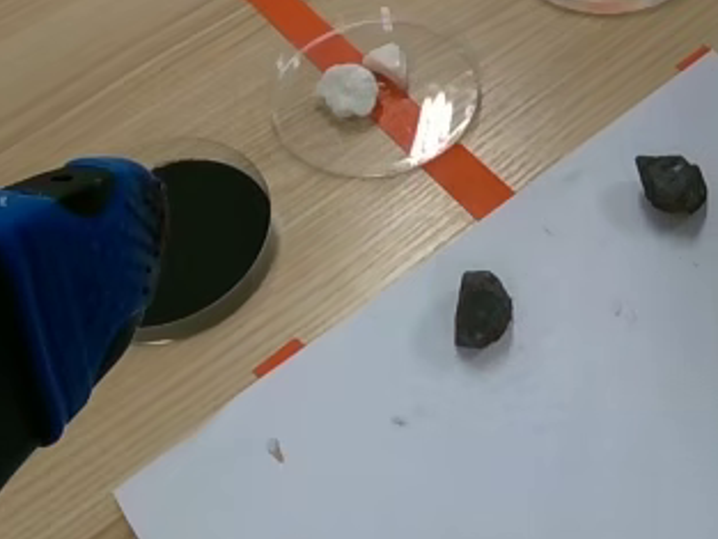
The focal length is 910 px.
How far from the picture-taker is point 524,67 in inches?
15.32

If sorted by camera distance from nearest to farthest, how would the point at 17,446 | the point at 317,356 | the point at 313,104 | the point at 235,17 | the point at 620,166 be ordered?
the point at 17,446 < the point at 317,356 < the point at 620,166 < the point at 313,104 < the point at 235,17

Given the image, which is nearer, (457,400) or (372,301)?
(457,400)

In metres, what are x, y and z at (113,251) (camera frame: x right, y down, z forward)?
(-0.028, -0.002, 0.108)

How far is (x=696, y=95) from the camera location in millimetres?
369

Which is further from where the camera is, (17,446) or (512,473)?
(512,473)

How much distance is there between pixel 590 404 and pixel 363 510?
0.084m

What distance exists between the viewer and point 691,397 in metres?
0.304

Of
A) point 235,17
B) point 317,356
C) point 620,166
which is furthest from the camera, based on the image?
point 235,17

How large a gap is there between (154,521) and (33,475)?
0.159 ft

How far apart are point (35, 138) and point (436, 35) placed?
7.26 inches

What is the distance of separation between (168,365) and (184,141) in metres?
0.105

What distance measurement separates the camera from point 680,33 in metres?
0.387

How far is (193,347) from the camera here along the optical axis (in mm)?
341

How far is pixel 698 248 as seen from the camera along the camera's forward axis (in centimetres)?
33.2

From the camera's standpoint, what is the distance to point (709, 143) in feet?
1.166

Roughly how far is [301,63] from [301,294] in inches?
4.70

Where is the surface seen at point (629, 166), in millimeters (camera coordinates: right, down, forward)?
(109, -42, 355)

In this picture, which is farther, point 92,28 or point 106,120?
point 92,28

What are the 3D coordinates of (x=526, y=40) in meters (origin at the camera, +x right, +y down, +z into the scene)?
(0.076, -0.104, 0.397)

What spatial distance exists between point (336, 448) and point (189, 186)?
5.04 inches

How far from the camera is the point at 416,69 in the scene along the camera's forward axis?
39.5cm

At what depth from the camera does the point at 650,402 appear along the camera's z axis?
0.306 meters
